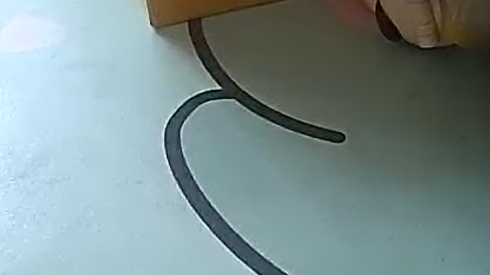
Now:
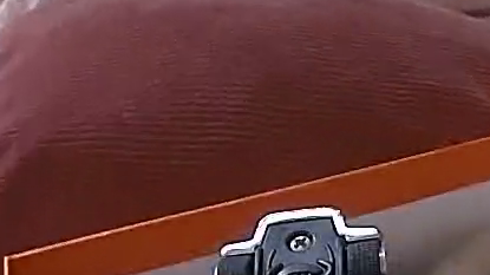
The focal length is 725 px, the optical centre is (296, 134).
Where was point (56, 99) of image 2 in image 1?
out of view
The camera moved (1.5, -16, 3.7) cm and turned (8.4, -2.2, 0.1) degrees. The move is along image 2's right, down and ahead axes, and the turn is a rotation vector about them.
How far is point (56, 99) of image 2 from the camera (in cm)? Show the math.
Match in image 1: out of view, so can't triangulate
Depth ≈ 29.2 cm
